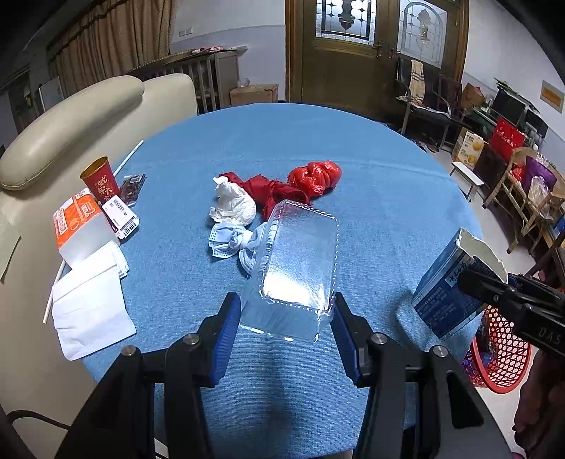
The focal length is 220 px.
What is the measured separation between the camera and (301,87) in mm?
2104

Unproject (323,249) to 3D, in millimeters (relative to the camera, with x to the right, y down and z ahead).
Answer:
(23, 4, 120)

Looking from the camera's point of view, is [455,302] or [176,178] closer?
[455,302]

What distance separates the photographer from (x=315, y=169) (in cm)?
28.9

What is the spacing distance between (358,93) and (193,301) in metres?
2.83

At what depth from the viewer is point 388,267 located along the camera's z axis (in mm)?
241

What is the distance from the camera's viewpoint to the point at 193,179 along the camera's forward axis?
359 mm

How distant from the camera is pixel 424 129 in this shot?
6.883ft

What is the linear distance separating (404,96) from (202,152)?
240.6 centimetres

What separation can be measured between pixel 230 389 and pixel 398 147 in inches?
23.33

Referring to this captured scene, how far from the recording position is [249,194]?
28.3cm

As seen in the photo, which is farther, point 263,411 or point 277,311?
point 263,411

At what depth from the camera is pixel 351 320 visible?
0.300 feet

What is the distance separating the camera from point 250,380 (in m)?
0.17

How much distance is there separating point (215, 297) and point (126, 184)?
0.33m

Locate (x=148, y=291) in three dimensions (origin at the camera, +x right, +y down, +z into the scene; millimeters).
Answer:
(-161, 59, 221)

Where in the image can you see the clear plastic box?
(293, 268)

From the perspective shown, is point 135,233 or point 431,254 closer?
point 431,254
